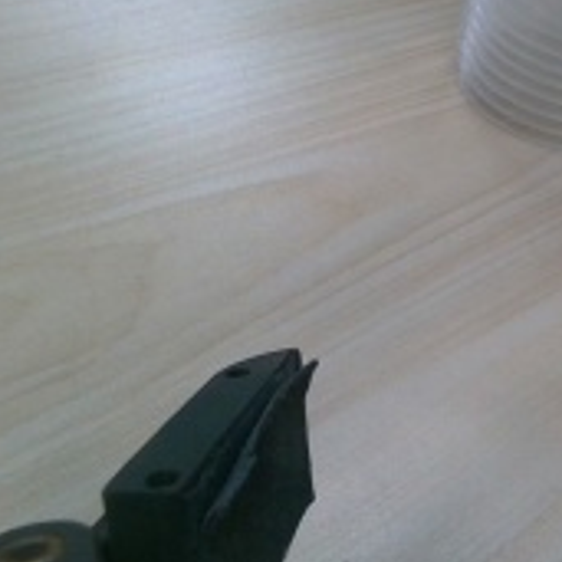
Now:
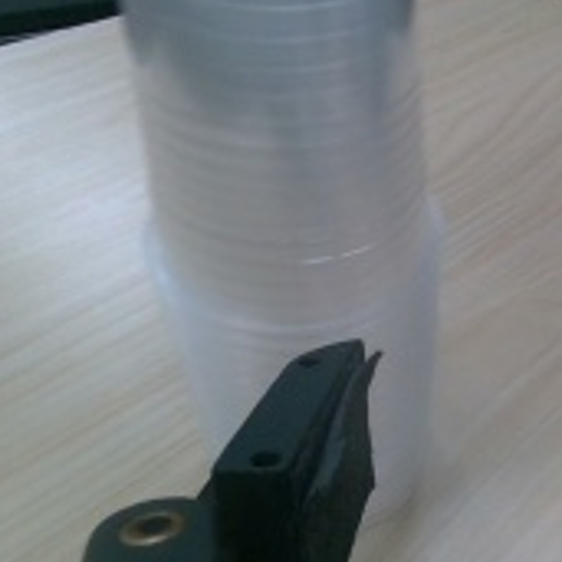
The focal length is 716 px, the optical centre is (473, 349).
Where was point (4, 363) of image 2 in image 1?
out of view
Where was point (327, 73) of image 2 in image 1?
out of view
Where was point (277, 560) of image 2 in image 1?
on the gripper
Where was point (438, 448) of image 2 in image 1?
out of view
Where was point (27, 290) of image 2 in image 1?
out of view
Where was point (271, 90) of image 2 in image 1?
out of view
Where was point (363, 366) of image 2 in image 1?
on the gripper
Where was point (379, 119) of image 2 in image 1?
out of view
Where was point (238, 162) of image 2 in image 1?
out of view
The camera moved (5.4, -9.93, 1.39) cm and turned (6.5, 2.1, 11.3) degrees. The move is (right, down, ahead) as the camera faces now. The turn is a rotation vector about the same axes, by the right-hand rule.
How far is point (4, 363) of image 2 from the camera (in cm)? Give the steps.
In image 1: out of view, so can't triangulate
Estimated depth ≈ 25.4 cm
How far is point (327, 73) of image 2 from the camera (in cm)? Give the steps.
In image 1: out of view, so can't triangulate
Estimated depth ≈ 12.8 cm
